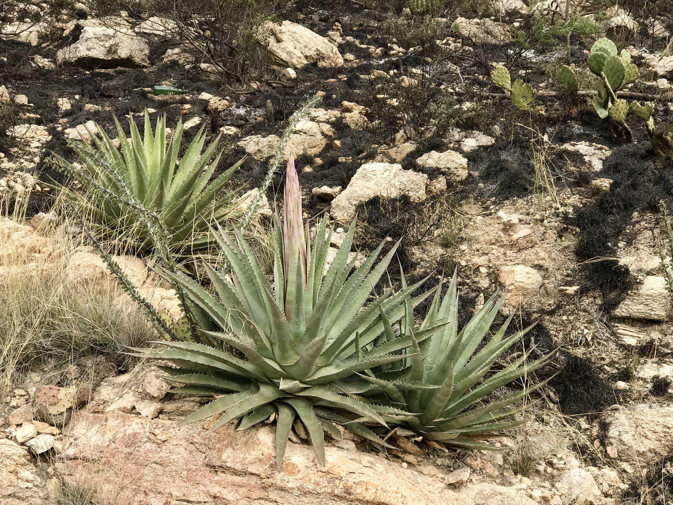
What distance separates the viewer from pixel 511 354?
12.4ft

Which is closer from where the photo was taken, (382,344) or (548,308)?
(382,344)

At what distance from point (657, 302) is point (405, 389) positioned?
7.14 ft

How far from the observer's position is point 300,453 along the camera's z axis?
257 cm

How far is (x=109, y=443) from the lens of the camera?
8.59 ft

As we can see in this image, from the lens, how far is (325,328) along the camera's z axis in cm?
289

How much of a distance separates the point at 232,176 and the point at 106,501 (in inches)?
154

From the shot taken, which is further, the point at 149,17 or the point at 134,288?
the point at 149,17

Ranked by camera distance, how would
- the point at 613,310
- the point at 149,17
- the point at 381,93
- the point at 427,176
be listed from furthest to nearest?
the point at 149,17
the point at 381,93
the point at 427,176
the point at 613,310

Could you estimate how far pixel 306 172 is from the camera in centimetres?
615

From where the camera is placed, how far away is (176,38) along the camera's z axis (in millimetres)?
8951

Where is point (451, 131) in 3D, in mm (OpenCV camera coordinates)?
(1200, -1253, 6482)

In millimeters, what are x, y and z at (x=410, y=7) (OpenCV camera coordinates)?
(1171, -3887, 9901)

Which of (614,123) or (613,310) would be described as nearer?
(613,310)

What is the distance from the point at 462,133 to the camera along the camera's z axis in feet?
21.1

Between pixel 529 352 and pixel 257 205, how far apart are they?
6.14ft

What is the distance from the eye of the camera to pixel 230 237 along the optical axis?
467 centimetres

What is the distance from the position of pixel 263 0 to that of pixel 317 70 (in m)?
1.32

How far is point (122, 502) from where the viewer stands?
2492mm

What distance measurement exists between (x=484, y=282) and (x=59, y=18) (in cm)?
846

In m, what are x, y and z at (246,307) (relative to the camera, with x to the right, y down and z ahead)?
(-0.41, 0.25, 2.79)

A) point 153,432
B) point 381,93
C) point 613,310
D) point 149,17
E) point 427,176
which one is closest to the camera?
point 153,432

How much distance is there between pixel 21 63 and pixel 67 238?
5570mm
